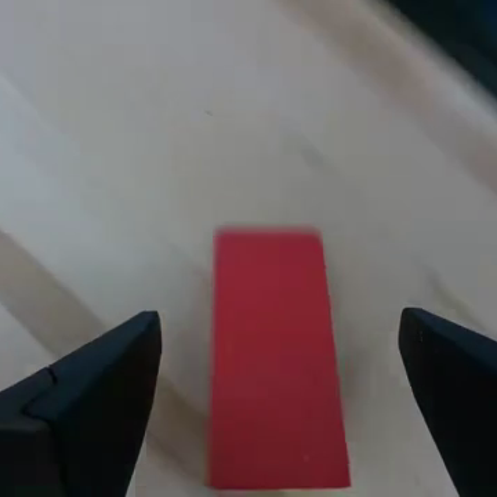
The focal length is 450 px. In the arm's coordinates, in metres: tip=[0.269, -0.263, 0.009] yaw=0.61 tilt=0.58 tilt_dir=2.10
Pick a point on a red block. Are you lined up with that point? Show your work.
Red block: pixel (279, 449)
Spot straight below the gripper: (280, 331)
Gap right in the picture ≈ -0.002 m
Gap up in the picture ≈ -0.027 m
Picture right, in the arm's axes = (cos(yaw), sin(yaw)) = (cos(0.61), sin(0.61)) = (0.820, 0.573)
Picture up, in the arm's axes = (-sin(yaw), cos(yaw)) = (-0.573, 0.820)
Move = gap right · picture right + gap up · picture up = -0.002 · (0.820, 0.573) + (-0.027) · (-0.573, 0.820) = (0.014, -0.023) m
Goal = tip + move = (0.269, -0.263) + (0.014, -0.023) = (0.283, -0.286) m
Length of the move = √(0.014² + (-0.023)²) = 0.027 m
Lined up (within 0.02 m)? 0.027 ≥ 0.02, so no
